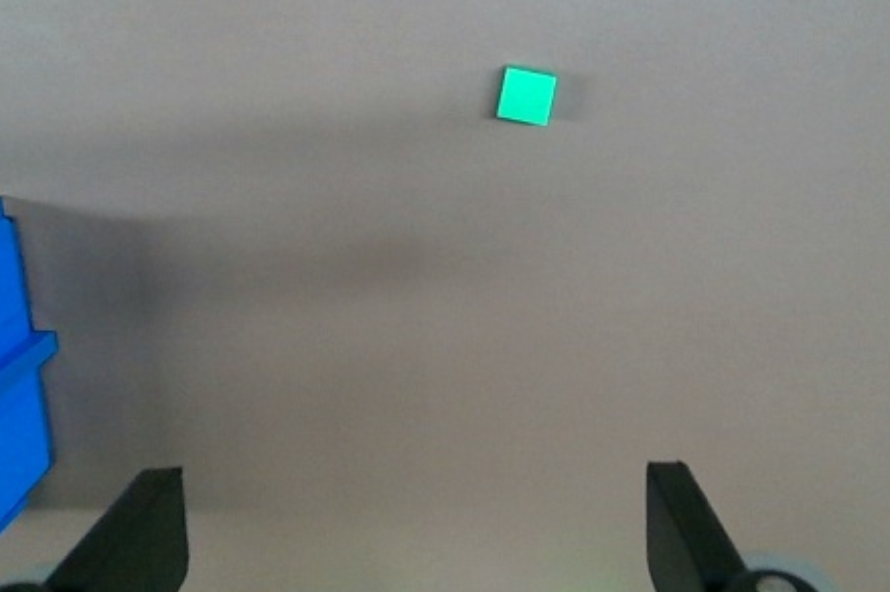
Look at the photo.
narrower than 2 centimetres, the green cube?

No.

